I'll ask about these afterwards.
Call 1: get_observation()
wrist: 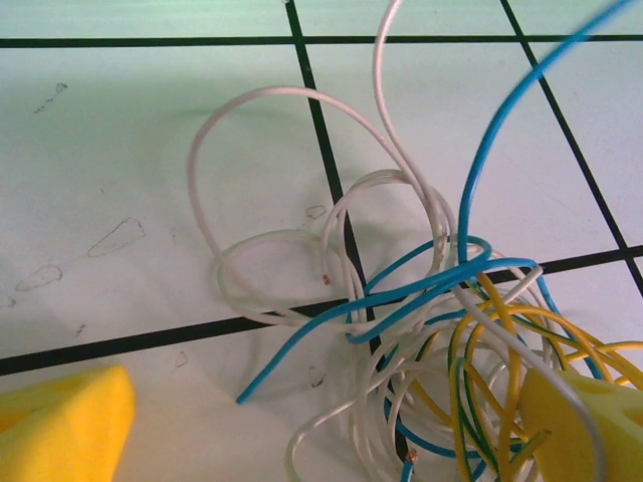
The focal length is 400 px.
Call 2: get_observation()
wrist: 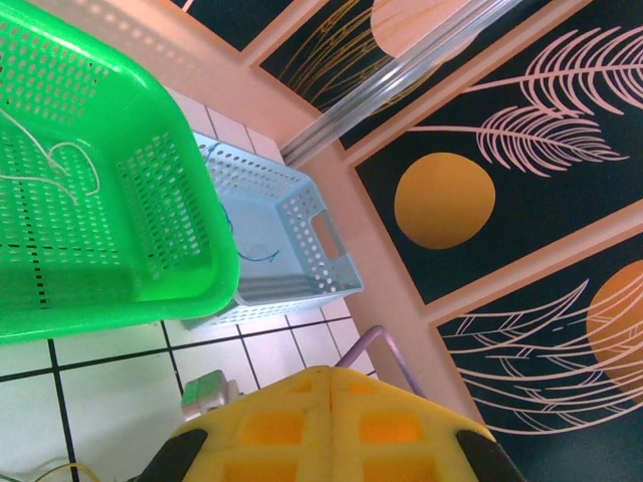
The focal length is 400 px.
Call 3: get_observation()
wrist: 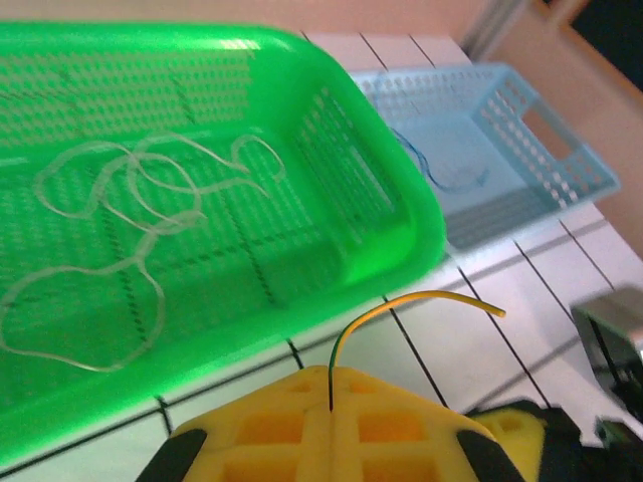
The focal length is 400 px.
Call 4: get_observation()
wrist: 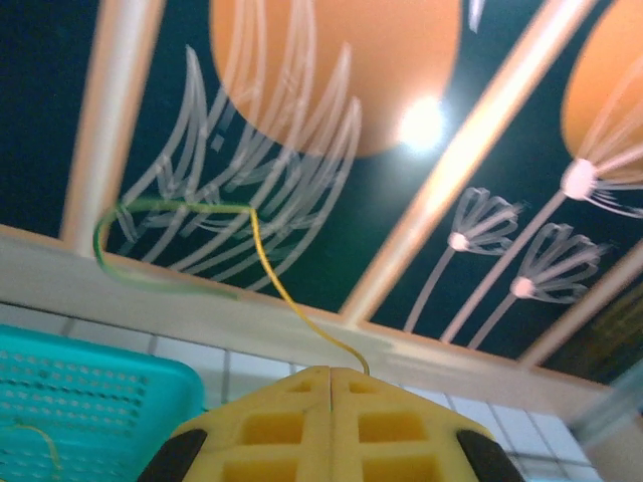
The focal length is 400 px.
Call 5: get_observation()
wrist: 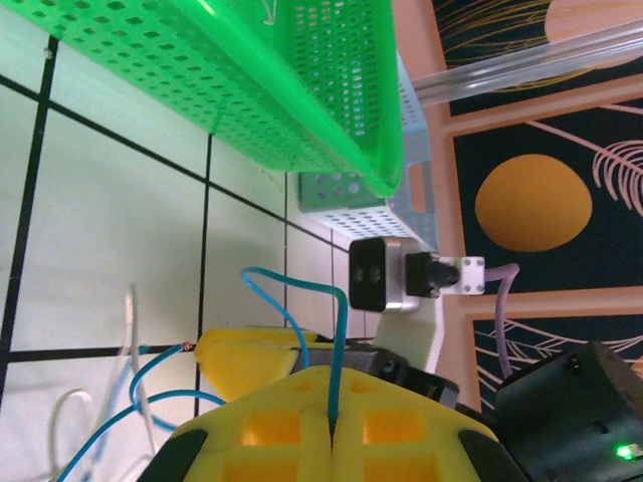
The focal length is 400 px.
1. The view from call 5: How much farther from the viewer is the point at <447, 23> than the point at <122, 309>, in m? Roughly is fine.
0.46 metres.
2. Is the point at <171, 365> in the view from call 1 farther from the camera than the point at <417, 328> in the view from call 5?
No.
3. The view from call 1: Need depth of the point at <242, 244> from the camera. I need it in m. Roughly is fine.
0.12 metres.
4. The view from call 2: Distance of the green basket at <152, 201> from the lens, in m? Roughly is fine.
0.39 metres.
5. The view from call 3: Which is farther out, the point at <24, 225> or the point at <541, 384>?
The point at <541, 384>.
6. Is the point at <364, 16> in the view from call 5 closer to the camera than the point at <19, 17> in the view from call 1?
No.
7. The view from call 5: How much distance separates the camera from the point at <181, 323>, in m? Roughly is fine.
0.22 metres.
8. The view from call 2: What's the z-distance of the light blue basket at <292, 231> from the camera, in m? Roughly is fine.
0.66 metres.
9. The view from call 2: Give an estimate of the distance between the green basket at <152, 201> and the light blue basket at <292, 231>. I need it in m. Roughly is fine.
0.30 metres.
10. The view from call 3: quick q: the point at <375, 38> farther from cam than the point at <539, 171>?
Yes.
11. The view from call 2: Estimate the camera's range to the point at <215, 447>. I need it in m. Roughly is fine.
0.06 metres.
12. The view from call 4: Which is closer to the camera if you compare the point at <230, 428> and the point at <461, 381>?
The point at <230, 428>.
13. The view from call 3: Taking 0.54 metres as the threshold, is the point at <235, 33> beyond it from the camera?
No.
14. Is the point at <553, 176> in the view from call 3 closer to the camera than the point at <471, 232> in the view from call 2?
Yes.
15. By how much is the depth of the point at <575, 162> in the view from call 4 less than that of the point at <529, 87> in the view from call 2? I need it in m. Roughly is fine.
0.19 metres.
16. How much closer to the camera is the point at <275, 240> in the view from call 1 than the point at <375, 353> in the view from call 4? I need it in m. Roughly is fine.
0.49 metres.
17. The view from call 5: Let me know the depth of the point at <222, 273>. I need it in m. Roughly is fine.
0.25 metres.
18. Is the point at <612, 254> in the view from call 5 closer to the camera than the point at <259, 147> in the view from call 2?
Yes.
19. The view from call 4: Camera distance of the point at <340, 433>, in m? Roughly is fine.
0.06 metres.
